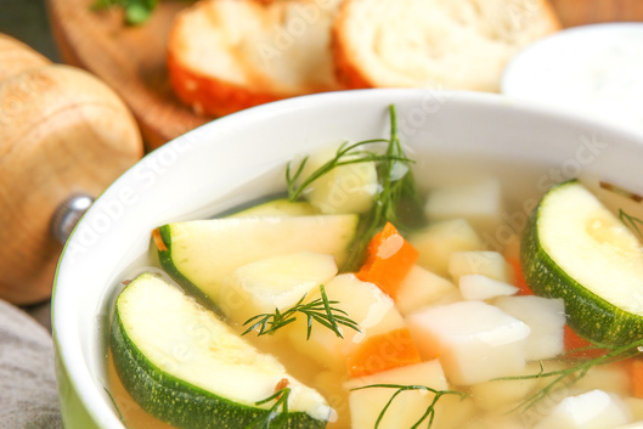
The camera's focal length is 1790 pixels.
Quick one: depth of the dill sprig near (389,196)?
around 15.8 in
How far is it from the zucchini slice near (203,370) over to the slice of baguette near (439,24)?
around 7.7 in
how about the zucchini slice near (203,370), is it farther than 8.4 in from the camera
yes
So how far away from us is the slice of baguette near (439,24) in this picture?
around 20.6 in
What's the spatial distance between the spot at pixel (118,259) and the dill sprig near (389,196)?
around 2.5 in
Estimate depth: the spot at pixel (118,259).
around 14.9 in
